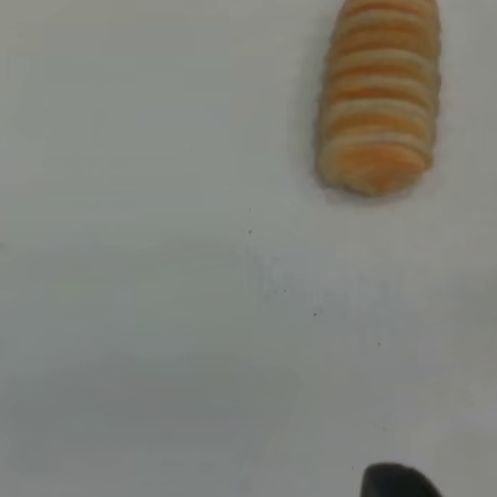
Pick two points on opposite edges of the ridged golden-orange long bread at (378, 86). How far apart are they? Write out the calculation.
Real span ~ 6.4 cm
Edge pixels: (322, 81), (439, 92)
Span in pixels = sqrt((439 - 322)**2 + (92 - 81)**2) = 118 px
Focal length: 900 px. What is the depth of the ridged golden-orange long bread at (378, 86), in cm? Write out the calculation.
Depth = focal length * real span / span in pixels = 900 * 6.4 / 118 = 48.8 cm
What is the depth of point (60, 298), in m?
0.488
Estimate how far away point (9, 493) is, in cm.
44.0
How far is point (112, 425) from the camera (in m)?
0.454
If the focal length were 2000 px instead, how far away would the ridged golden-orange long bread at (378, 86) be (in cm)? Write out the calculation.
Depth = focal length * real span / span in pixels = 2000 * 6.4 / 118 = 108.5 cm
